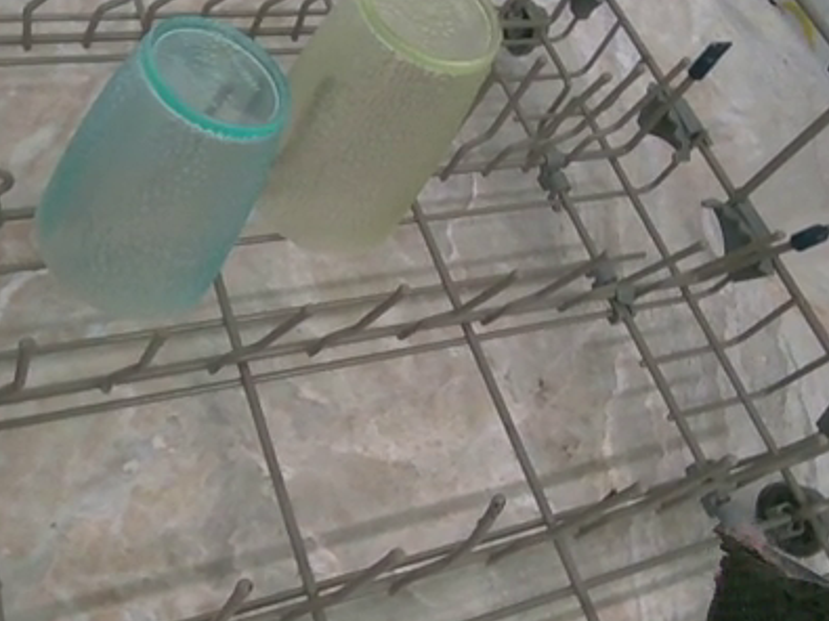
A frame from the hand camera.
To grab the teal tumbler near 158,162, do I steer left or right?
Answer:
left
To grab the rack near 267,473, do I steer left or right?
Answer:
left
To grab the pale green tumbler near 383,91, do I steer left or right?
Answer:
right
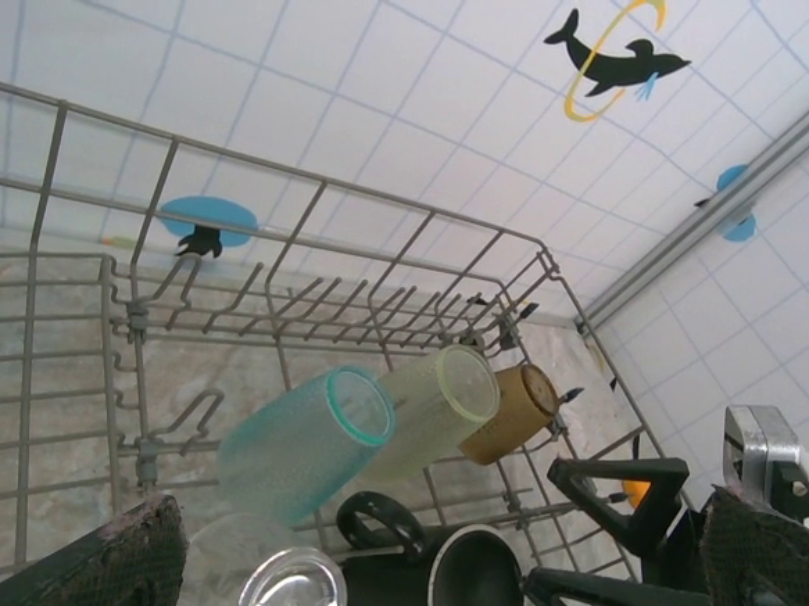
To grab the amber cup near 509,415, do I steer left or right?
Answer:
right
